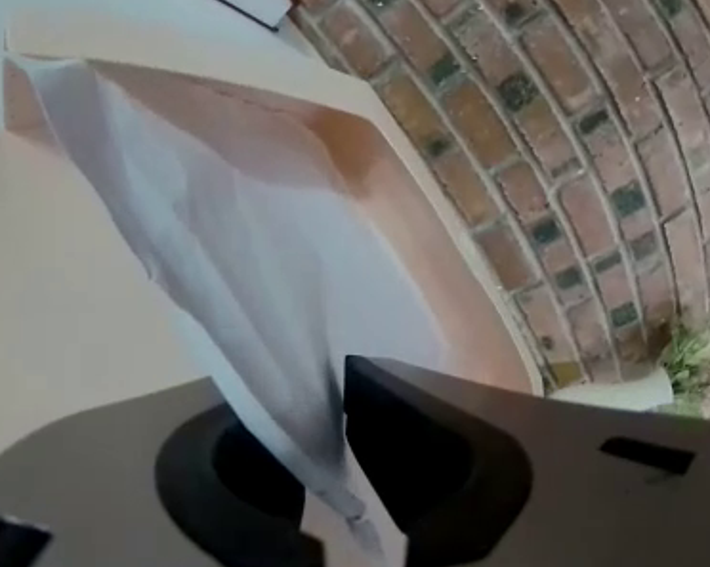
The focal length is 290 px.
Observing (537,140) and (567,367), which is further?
(567,367)

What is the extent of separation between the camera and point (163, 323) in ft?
0.38

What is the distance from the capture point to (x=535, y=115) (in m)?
0.28

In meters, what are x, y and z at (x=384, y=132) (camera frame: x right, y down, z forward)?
(0.022, -0.103, 0.180)

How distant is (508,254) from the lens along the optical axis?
1.319 ft

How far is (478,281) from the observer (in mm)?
207

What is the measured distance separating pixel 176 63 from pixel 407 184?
16.0 cm

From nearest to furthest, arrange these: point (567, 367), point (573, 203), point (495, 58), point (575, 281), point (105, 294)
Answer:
point (105, 294) < point (495, 58) < point (573, 203) < point (575, 281) < point (567, 367)

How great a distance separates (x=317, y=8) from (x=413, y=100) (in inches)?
7.55

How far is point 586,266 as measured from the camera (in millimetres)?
368

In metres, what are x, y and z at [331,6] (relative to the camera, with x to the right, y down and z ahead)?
(-0.028, -0.368, 0.276)

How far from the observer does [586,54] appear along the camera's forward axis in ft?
0.72

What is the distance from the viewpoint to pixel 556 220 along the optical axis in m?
0.35

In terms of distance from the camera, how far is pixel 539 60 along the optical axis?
24.4cm

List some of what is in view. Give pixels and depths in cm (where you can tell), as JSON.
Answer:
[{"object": "sheet", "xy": [235, 247]}, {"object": "folder", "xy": [378, 146], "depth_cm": 18.4}]

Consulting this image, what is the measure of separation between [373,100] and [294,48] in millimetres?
176

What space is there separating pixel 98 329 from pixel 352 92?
19.8 centimetres
